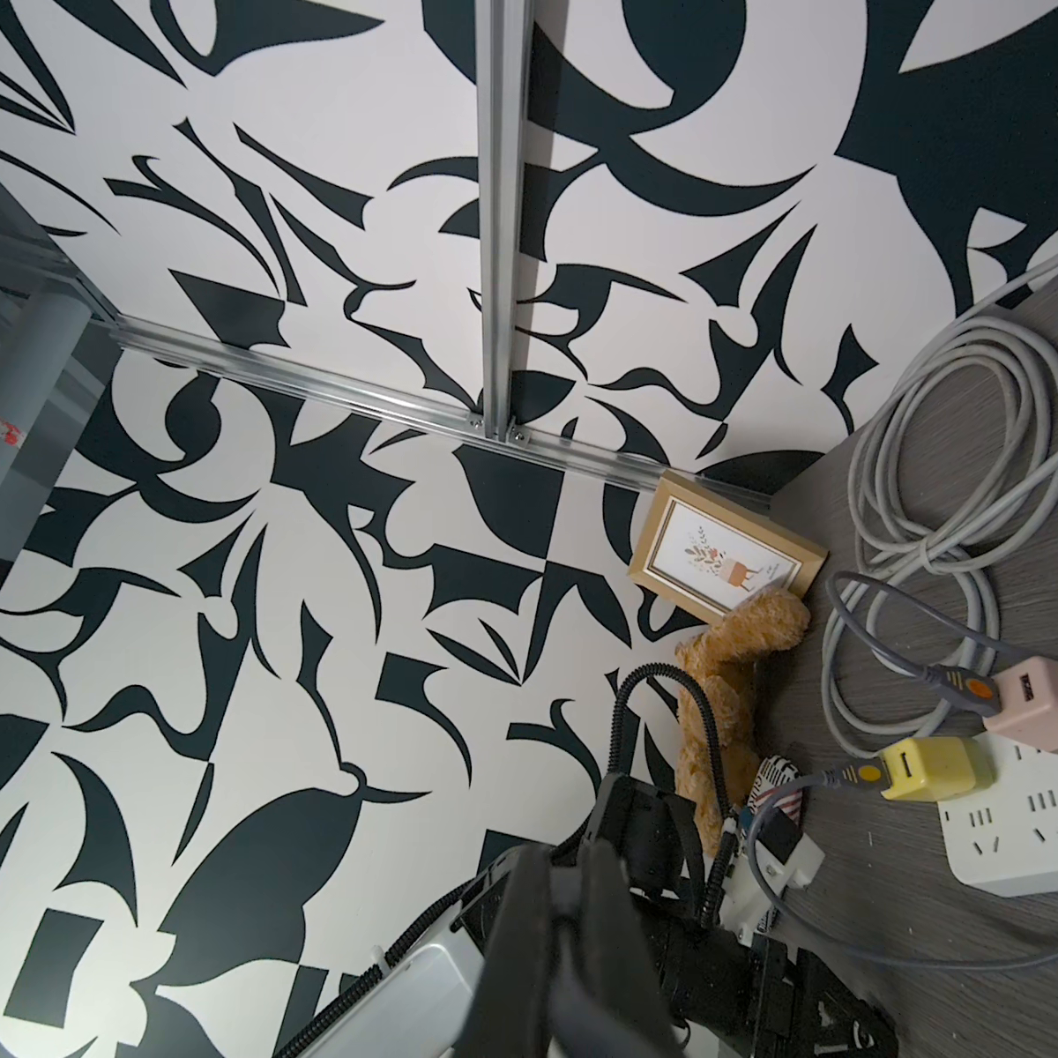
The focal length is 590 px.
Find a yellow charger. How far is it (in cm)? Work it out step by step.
Pixel: (940, 769)
Edges: (935, 736), (937, 800)
Apparent size = sqrt((937 - 935)^2 + (800 - 736)^2) = 64 px
Real size: about 3.4 cm
Depth = focal length * real size / apparent size = 590 * 3.4 / 64 = 31.3 cm
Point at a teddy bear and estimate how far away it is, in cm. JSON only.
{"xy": [763, 626], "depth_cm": 62.7}
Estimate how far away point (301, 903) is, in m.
0.666
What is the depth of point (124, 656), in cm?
70.7
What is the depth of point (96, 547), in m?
0.735
